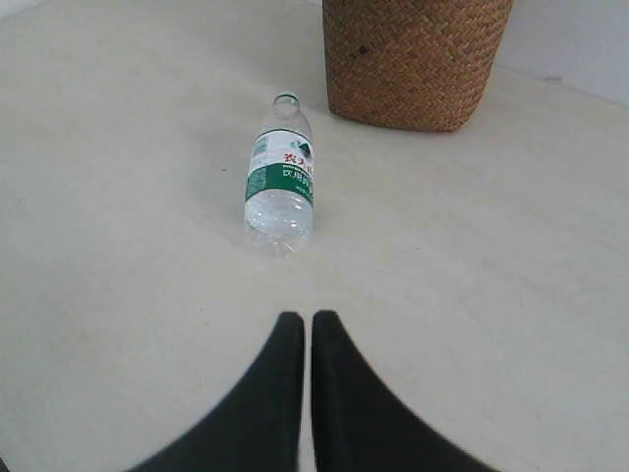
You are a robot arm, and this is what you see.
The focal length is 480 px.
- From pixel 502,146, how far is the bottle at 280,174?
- 27.8 cm
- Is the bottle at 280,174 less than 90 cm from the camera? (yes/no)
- yes
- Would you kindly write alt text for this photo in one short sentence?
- A clear plastic bottle and a brown woven basket on a pale surface, with dark gripper fingers in front.
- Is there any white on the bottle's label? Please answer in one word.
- Yes
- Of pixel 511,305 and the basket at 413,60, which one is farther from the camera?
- the basket at 413,60
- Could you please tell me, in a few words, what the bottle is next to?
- A brown woven basket
